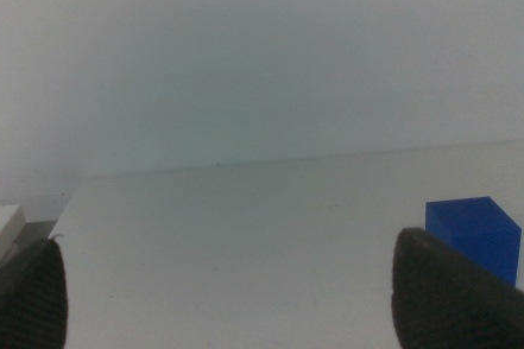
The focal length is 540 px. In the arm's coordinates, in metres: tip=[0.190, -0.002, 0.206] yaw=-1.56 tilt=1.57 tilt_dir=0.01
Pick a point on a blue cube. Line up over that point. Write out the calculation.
Blue cube: at (468, 222)
Where the gripper would land: below the picture
Gap right in the picture ≈ 0.171 m
Gap up in the picture ≈ 0.238 m
Picture right, in the arm's axes = (cos(yaw), sin(yaw)) = (cos(-1.56), sin(-1.56)) = (0.011, -1.000)
Picture up, in the arm's axes = (-sin(yaw), cos(yaw)) = (1.000, 0.011)
Move = gap right · picture right + gap up · picture up = 0.171 · (0.011, -1.000) + 0.238 · (1.000, 0.011) = (0.240, -0.168) m
Target = tip + move = (0.190, -0.002) + (0.240, -0.168) = (0.430, -0.170) m
Length of the move = √(0.240² + (-0.168)²) = 0.293 m
Lined up before the move (within 0.02 m)? 0.293 ≥ 0.02, so no
